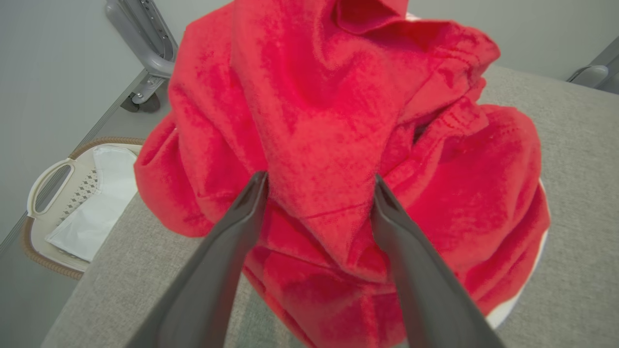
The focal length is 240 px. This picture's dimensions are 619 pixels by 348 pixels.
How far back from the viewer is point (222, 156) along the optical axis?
10.5cm

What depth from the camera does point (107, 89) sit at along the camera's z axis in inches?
22.37

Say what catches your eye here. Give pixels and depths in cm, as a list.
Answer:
- pale laundry basket [63,212]: 45.2 cm
- caster [150,104]: 69.9 cm
- garment [329,121]: 9.2 cm

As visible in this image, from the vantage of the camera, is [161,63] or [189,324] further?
[161,63]

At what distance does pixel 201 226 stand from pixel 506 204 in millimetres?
139

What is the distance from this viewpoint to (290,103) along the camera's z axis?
0.091 m

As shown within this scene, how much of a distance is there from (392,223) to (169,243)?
0.137 meters

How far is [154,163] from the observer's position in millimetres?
113

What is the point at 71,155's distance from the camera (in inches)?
19.90

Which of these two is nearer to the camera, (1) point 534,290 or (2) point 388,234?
(2) point 388,234

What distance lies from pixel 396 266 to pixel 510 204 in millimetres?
69

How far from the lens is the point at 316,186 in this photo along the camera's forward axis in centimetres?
8.7

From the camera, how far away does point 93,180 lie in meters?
0.503

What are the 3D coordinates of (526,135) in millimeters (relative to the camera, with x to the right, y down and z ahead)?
(107, -16, 112)

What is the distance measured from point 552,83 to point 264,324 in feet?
0.943

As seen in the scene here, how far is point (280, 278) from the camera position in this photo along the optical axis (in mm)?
98

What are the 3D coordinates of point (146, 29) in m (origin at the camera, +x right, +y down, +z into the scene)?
(-0.425, -0.360, 0.597)

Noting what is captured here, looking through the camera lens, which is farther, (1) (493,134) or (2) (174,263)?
(2) (174,263)
